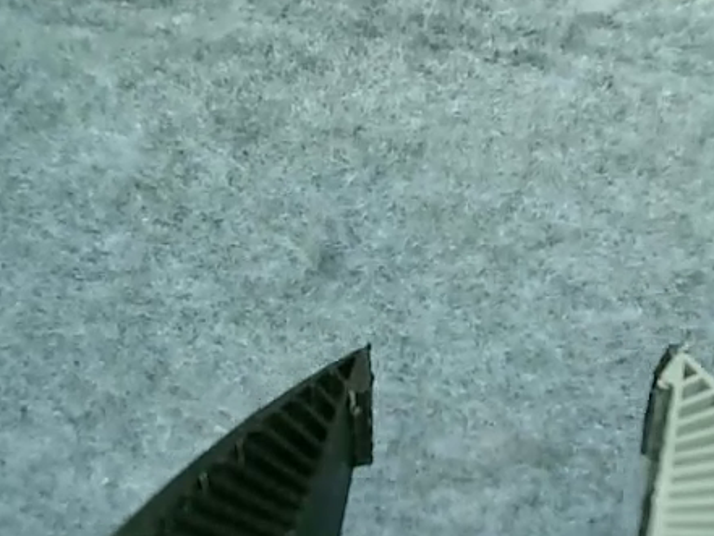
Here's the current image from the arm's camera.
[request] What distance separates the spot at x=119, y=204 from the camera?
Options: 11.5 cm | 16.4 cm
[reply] 16.4 cm
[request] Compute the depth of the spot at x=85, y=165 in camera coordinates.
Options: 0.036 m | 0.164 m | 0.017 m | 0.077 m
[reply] 0.164 m
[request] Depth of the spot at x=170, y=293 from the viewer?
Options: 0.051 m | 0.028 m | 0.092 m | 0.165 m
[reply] 0.165 m
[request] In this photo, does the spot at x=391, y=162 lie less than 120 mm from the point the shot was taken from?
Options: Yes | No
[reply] No
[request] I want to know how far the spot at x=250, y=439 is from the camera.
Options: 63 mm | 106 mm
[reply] 106 mm
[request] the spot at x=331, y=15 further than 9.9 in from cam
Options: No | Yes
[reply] No
